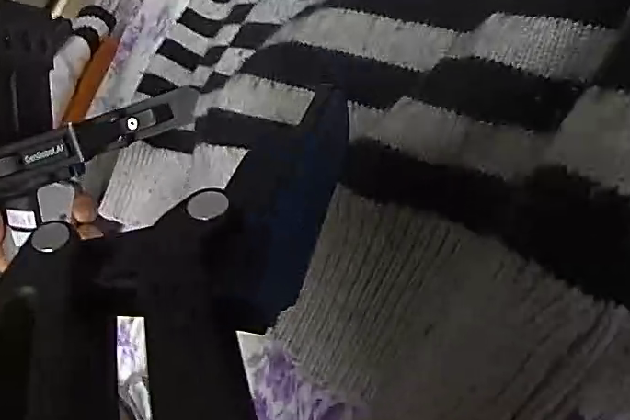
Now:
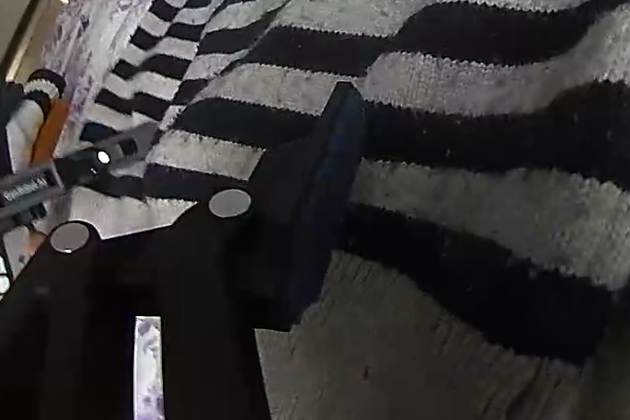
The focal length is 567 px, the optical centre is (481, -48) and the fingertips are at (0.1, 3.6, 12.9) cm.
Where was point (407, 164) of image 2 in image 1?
[517, 122]
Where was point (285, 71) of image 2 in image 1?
[373, 19]
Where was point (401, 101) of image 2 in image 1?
[514, 60]
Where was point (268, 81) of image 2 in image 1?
[353, 28]
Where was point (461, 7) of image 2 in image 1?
out of view
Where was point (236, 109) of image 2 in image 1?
[315, 55]
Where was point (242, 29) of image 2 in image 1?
out of view
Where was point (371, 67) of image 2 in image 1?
[480, 20]
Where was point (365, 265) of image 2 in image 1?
[442, 224]
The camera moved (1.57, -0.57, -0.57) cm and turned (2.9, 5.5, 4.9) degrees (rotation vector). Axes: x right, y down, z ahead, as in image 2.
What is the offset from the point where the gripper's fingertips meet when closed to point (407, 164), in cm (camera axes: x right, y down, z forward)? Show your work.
Same point in image 1: (517, 122)
Lens distortion: too large to triangulate
Depth by eye ≈ 12.1 cm
Right of the camera ≈ -1.7 cm
Down from the camera ≈ 4.8 cm
Offset = (right, down, depth) - fingertips = (-1.7, 4.8, 12.1) - (0.1, 3.6, 12.9) = (-1.8, 1.2, -0.8) cm
Between the fingers? yes
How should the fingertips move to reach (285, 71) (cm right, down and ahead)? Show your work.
Same point in image 1: (373, 19)
Lens distortion: too large to triangulate
Depth by eye ≈ 16.4 cm
Right of the camera ≈ -6.0 cm
Down from the camera ≈ 3.6 cm
Offset = (right, down, depth) - fingertips = (-6.0, 3.6, 16.4) - (0.1, 3.6, 12.9) = (-6.1, 0.0, 3.5) cm
Between the fingers? no
